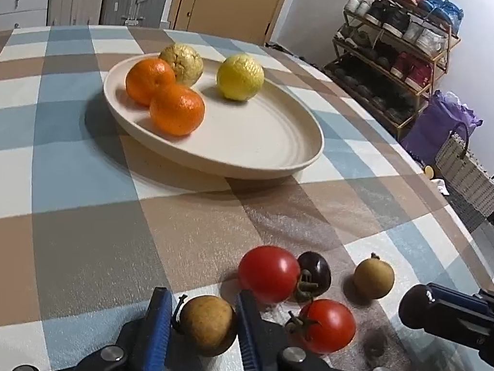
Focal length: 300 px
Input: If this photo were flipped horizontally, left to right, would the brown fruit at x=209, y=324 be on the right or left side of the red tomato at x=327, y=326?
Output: right
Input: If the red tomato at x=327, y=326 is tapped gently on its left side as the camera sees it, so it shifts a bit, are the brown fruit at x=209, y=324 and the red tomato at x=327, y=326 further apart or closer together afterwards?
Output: further apart
